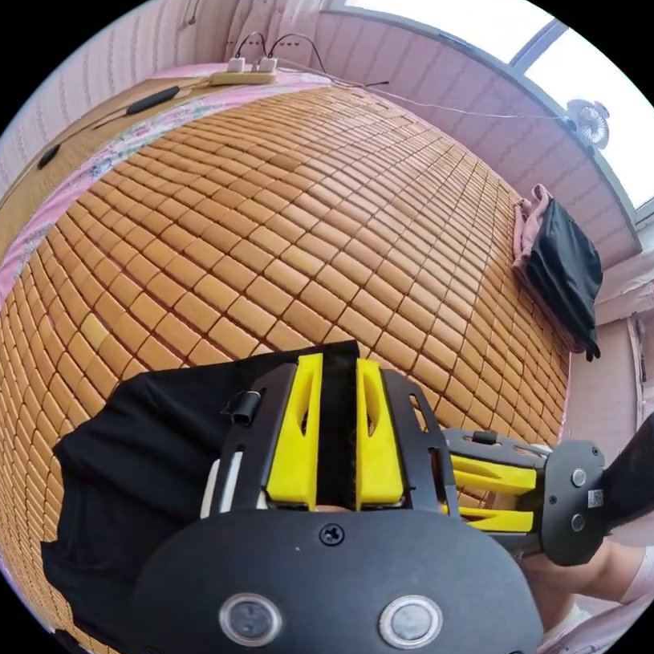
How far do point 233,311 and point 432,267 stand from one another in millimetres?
225

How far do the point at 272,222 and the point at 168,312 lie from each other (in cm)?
13.5

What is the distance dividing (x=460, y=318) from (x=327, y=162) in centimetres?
28.0

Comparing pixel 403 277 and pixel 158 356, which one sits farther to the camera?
pixel 403 277

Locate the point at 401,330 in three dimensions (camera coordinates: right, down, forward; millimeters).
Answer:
(73, 2, 215)

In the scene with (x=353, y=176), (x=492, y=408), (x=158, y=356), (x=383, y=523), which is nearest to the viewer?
(x=383, y=523)

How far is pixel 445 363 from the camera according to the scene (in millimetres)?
214

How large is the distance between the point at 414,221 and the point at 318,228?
13.9 centimetres

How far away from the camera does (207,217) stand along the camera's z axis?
0.705 ft

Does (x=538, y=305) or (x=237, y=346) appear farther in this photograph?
(x=538, y=305)

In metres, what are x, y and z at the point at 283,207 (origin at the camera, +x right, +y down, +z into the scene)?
(-0.049, -0.134, 0.237)

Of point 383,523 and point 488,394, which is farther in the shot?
point 488,394

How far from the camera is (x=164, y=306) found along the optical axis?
0.173 metres

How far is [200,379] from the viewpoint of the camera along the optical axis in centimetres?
15.8

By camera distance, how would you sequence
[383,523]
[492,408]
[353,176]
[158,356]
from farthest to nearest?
[353,176] → [492,408] → [158,356] → [383,523]

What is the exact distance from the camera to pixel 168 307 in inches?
6.84

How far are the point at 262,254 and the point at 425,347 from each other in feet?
0.605

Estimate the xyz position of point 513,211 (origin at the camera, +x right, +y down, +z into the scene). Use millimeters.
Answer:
(465, -317, 424)

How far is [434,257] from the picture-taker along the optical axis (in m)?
0.264

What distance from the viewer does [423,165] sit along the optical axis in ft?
1.172

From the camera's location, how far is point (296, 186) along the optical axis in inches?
9.97

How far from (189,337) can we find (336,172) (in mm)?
278

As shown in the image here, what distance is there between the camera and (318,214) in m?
0.243
